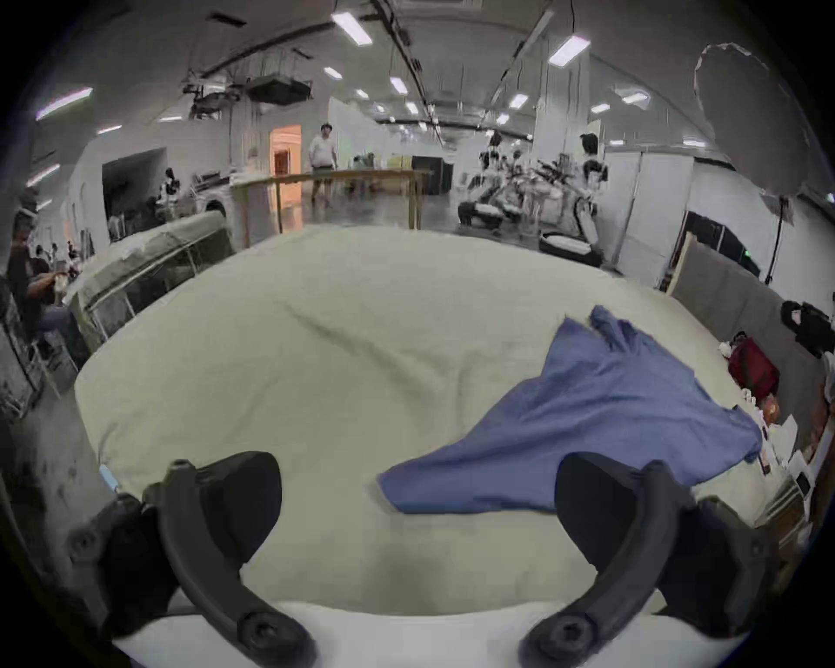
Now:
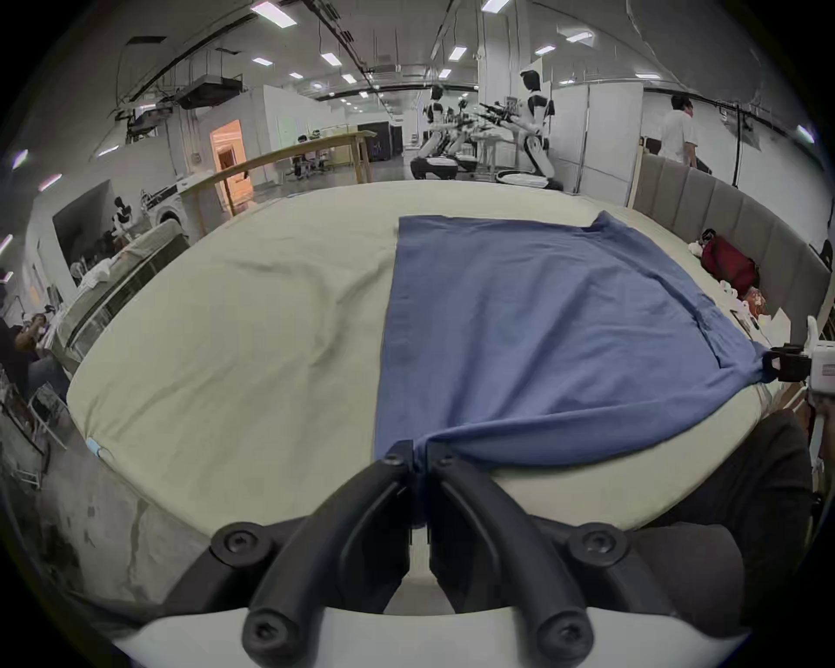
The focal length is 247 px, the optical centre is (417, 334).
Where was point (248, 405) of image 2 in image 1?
[344, 526]
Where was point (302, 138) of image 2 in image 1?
[356, 159]
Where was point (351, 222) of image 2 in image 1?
[423, 287]
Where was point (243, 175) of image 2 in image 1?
[295, 183]
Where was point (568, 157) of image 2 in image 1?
[612, 221]
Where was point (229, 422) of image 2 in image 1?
[321, 541]
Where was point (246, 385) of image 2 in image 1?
[337, 500]
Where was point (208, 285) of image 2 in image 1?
[262, 327]
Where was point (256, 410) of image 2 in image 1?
[355, 534]
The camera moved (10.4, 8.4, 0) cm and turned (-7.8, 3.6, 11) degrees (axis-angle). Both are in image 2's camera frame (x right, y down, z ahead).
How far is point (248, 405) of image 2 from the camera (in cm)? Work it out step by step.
Match in image 1: (344, 526)
Lens distortion: too large to triangulate
Depth ~ 17.6 cm
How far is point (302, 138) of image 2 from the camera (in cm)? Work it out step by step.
Match in image 1: (356, 159)
Lens distortion: too large to triangulate
Depth ~ 454.3 cm
